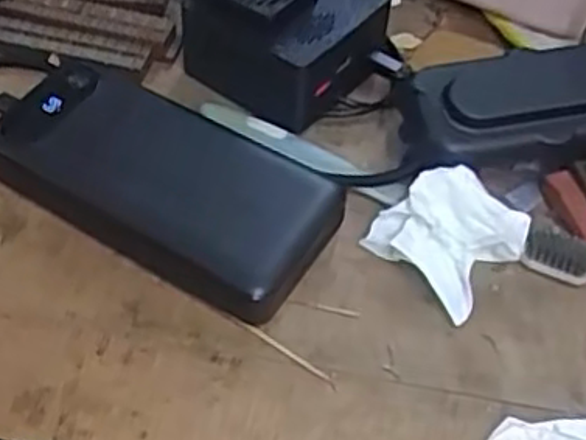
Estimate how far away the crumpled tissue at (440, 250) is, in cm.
36.5
